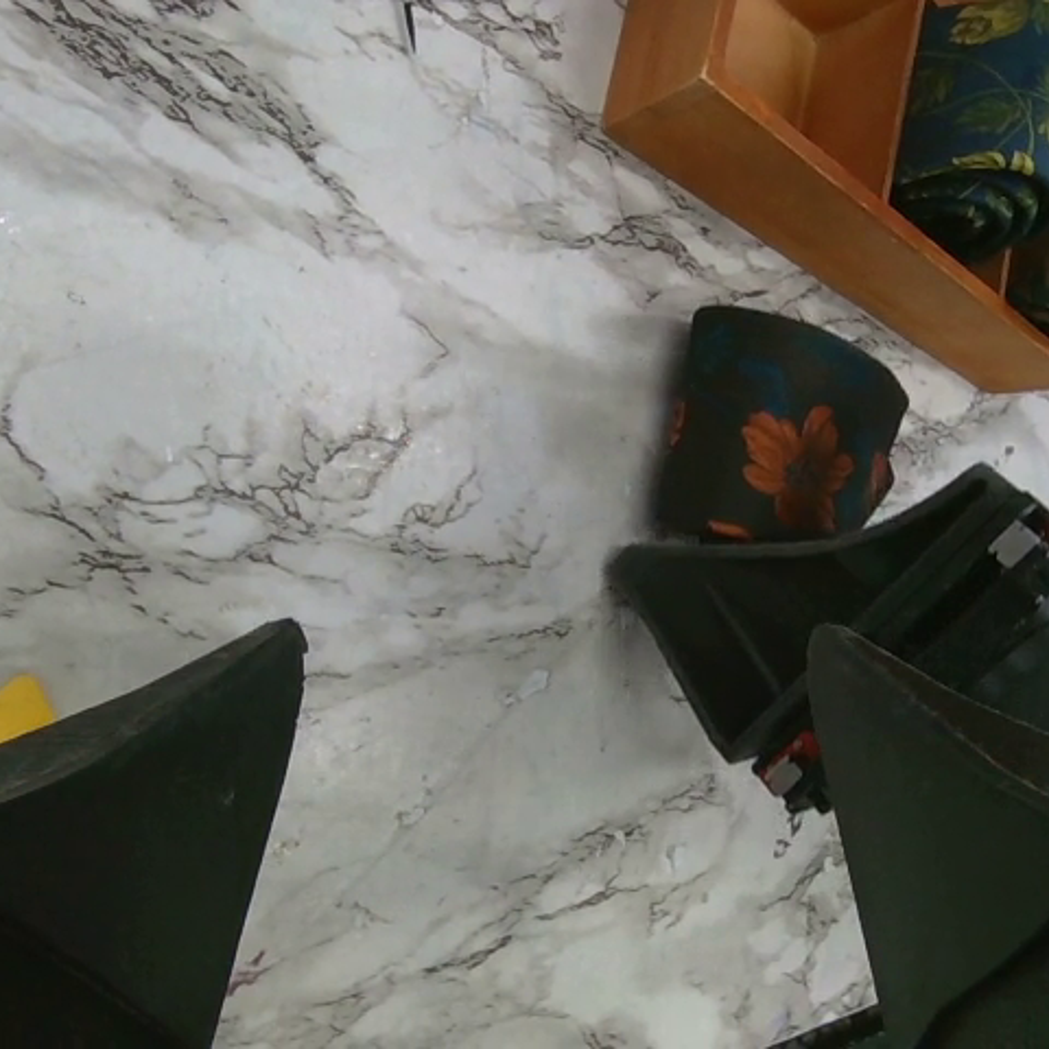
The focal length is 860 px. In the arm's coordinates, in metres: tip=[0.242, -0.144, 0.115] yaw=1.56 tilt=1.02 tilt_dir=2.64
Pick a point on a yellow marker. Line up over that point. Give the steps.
Yellow marker: pixel (20, 709)
Where the gripper would land: (332, 599)
Error right in the picture ≈ -0.072 m
Error up in the picture ≈ -0.020 m
Picture right, in the arm's axes = (cos(yaw), sin(yaw)) = (cos(1.56), sin(1.56)) = (0.011, 1.000)
Picture up, in the arm's axes = (-sin(yaw), cos(yaw)) = (-1.000, 0.011)
Move = error right × picture right + error up × picture up = -0.072 × (0.011, 1.000) + (-0.020) × (-1.000, 0.011) = (0.019, -0.072) m
New position = tip + move = (0.242, -0.144) + (0.019, -0.072) = (0.261, -0.216) m
Length of the move = √(0.019² + (-0.072)²) = 0.074 m
Already lined up (within 0.02 m)? 0.074 ≥ 0.02, so no
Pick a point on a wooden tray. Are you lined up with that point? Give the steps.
Wooden tray: pixel (757, 66)
Where the gripper would land: (332, 599)
Error right in the picture ≈ 0.157 m
Error up in the picture ≈ 0.189 m
Picture right, in the arm's axes = (cos(yaw), sin(yaw)) = (cos(1.56), sin(1.56)) = (0.011, 1.000)
Picture up, in the arm's axes = (-sin(yaw), cos(yaw)) = (-1.000, 0.011)
Move = error right × picture right + error up × picture up = 0.157 × (0.011, 1.000) + 0.189 × (-1.000, 0.011) = (-0.187, 0.159) m
New position = tip + move = (0.242, -0.144) + (-0.187, 0.159) = (0.055, 0.015) m
Length of the move = √((-0.187)² + 0.159²) = 0.245 m
Lined up (within 0.02 m)? 0.245 ≥ 0.02, so no
